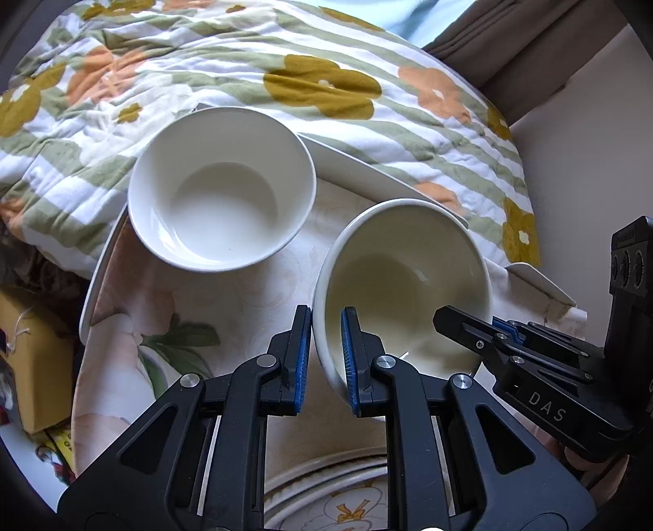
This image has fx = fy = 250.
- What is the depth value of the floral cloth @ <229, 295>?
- 6.2 in
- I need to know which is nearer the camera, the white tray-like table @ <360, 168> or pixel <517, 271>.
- the white tray-like table @ <360, 168>
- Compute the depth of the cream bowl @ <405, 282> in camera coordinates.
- 6.3 in
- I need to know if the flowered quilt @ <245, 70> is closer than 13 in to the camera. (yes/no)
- no
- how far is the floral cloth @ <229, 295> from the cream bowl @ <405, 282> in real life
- 4.6 in
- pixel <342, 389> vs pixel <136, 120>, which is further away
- pixel <136, 120>
